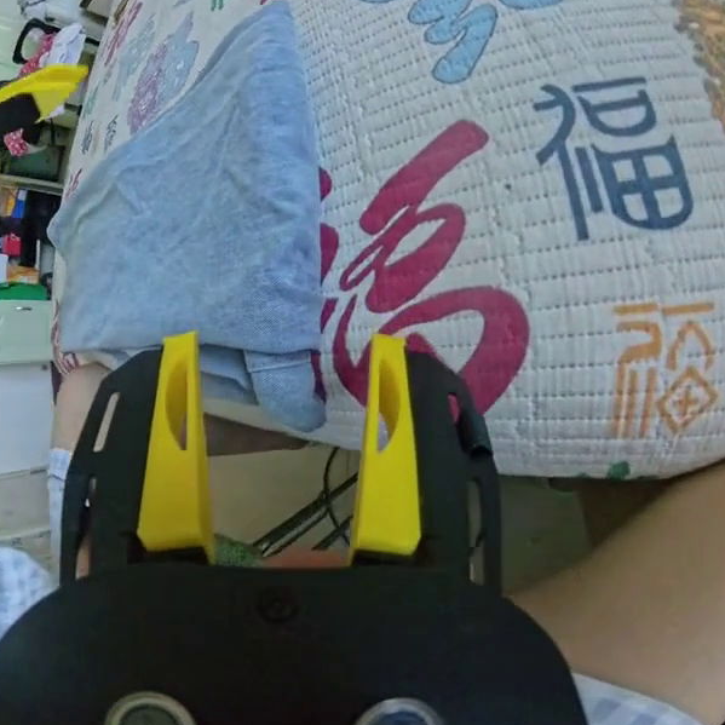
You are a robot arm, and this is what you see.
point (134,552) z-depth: 2.0 inches
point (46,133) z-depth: 39.9 inches
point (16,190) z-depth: 58.4 inches
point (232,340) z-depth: 9.4 inches
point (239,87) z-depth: 9.3 inches
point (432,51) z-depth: 7.3 inches
